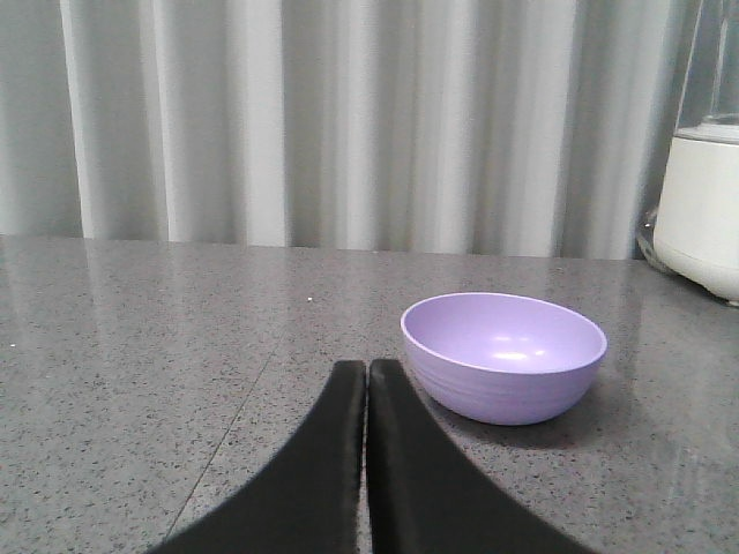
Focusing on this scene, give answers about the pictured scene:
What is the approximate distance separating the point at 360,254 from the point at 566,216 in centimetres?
28.9

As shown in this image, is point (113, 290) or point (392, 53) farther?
point (392, 53)

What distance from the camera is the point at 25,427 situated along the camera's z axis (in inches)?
14.62

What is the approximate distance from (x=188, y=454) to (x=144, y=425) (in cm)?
4.8

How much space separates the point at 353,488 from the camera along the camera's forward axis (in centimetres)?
7.3

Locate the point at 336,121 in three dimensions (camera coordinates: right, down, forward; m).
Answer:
(-0.043, -0.186, 0.776)

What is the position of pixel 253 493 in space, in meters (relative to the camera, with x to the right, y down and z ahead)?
(-0.014, 0.029, 0.071)

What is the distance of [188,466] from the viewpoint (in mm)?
335

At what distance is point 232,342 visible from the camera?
1.642ft

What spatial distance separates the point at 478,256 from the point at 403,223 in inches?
4.58

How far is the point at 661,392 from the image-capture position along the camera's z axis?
42.7 cm

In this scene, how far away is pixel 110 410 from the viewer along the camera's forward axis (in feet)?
1.29

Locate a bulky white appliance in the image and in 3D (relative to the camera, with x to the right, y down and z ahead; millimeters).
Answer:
(700, 208), at (349, -54, 610)

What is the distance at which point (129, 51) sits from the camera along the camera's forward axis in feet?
2.60

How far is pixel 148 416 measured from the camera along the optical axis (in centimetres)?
38.7

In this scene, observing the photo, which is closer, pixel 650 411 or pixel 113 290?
pixel 650 411

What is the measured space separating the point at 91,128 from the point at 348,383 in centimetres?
81.5

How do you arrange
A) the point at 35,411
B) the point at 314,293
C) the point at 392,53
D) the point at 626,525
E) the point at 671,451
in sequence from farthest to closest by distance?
the point at 392,53, the point at 314,293, the point at 35,411, the point at 671,451, the point at 626,525
